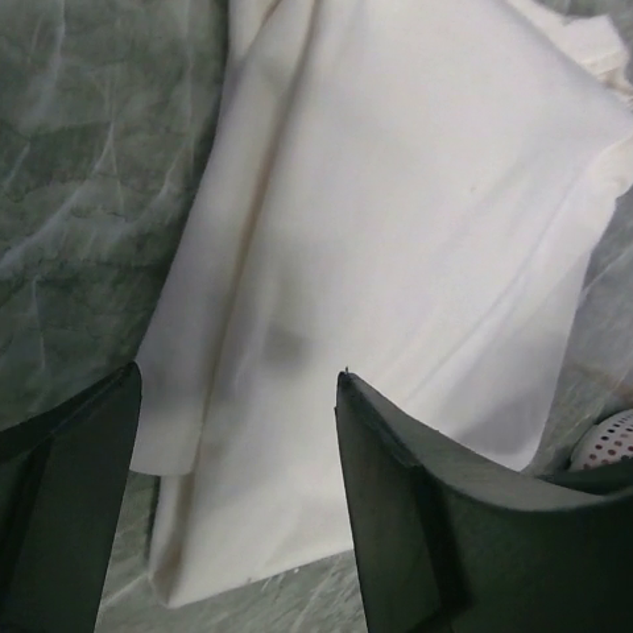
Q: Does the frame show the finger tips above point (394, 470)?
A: Yes.
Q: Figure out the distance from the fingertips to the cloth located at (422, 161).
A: 10.2 cm.
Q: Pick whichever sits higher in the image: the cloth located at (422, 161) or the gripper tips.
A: The cloth located at (422, 161).
